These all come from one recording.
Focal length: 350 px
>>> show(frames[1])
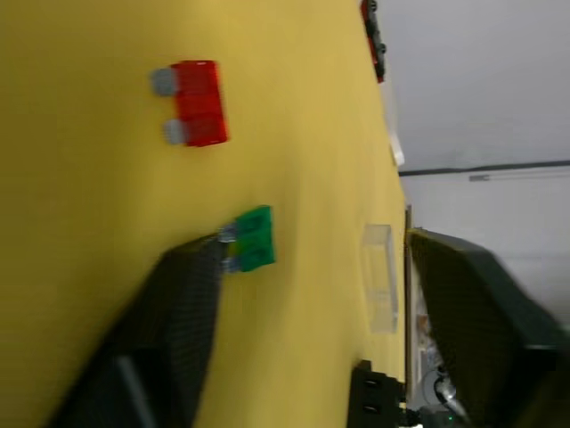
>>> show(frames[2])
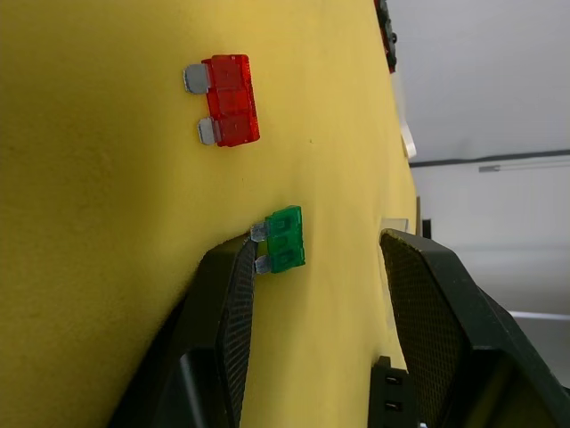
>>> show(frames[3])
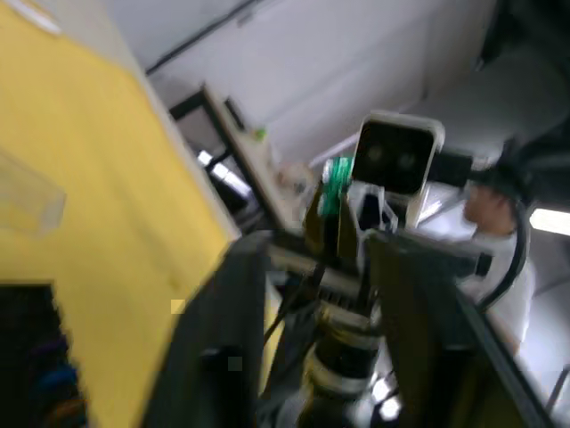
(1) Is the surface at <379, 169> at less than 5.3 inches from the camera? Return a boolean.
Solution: False
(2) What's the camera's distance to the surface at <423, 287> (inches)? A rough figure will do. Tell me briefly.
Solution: Somewhere near 3 inches.
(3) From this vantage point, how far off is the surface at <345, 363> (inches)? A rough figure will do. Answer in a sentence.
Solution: It's roughly 10 inches from the lens.
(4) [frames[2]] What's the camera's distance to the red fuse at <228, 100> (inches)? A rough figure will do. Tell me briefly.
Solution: About 3 inches.
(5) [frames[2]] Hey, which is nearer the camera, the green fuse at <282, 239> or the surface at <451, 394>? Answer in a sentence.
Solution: The surface at <451, 394> is nearer the lens.
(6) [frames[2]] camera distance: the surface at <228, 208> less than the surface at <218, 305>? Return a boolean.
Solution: False
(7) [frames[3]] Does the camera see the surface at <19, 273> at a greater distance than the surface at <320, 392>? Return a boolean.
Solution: False
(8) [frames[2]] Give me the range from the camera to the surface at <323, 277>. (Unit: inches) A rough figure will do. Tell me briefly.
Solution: Depth: 6 inches.
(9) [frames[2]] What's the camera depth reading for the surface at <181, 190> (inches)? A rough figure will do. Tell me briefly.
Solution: About 3 inches from the camera.
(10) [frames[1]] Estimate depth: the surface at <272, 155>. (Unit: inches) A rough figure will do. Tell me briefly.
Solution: Depth: 5 inches.
